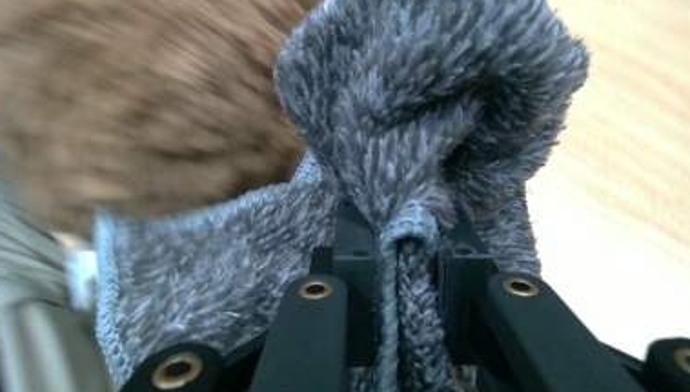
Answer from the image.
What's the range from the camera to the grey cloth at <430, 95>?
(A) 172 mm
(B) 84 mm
B
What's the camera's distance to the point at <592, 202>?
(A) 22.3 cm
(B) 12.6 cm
A
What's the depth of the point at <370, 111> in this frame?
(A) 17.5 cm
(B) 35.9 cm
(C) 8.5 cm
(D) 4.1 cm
C
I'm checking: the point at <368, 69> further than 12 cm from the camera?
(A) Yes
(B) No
B
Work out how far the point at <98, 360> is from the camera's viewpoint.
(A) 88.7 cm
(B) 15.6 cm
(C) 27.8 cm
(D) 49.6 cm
C
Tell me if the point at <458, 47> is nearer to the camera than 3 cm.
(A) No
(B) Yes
A
